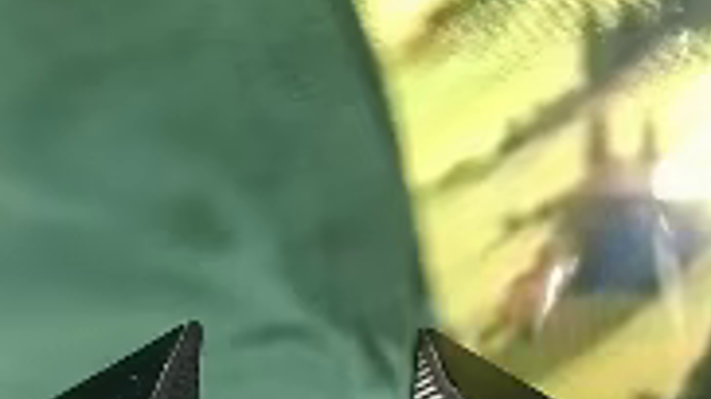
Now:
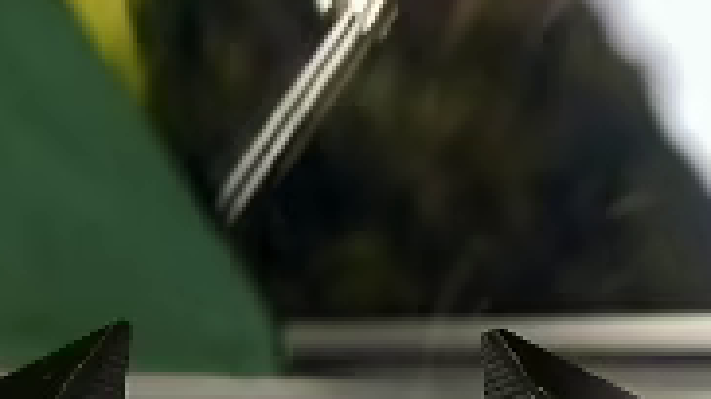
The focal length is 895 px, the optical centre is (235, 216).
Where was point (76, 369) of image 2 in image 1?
on the gripper
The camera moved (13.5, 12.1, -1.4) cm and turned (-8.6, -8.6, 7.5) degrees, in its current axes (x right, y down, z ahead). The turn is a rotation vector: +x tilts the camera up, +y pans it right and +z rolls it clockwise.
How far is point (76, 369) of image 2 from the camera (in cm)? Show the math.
Match in image 1: it moves with the camera, so can't triangulate
Depth by eye ~ 14.1 cm
